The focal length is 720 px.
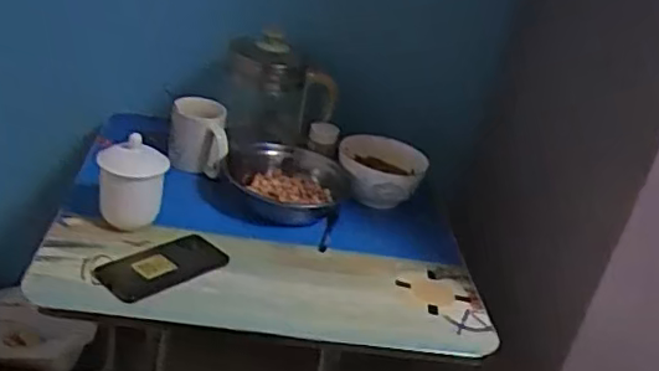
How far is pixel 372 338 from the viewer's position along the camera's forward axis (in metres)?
0.86

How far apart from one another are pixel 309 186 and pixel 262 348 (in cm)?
36.0

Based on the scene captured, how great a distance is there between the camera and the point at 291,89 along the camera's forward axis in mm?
1134

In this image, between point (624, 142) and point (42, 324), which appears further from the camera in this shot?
point (42, 324)

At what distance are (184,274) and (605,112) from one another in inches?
24.44

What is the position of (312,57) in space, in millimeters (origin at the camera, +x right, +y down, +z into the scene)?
(-26, -195, 1095)

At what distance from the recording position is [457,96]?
1048 mm

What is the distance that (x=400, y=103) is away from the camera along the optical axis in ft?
3.63

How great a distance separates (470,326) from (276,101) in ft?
1.55

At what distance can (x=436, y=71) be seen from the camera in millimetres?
1013

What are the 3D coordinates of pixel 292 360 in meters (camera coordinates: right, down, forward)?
(-0.066, 0.312, 1.285)

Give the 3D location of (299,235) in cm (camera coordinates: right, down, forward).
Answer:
(-4.2, 7.1, 102.5)

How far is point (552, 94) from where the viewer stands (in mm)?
1004

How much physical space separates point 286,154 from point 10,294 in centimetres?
54.2

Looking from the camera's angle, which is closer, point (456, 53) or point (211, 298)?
point (211, 298)

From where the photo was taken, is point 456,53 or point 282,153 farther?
point 282,153

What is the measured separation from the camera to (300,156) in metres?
1.13

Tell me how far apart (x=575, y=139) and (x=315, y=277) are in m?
0.44

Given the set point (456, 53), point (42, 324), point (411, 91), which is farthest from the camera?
point (42, 324)

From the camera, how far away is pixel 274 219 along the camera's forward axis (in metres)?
1.03

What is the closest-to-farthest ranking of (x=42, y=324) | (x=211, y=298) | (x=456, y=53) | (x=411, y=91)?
1. (x=211, y=298)
2. (x=456, y=53)
3. (x=411, y=91)
4. (x=42, y=324)

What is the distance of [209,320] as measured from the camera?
0.83 metres

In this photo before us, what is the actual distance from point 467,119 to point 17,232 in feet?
2.69
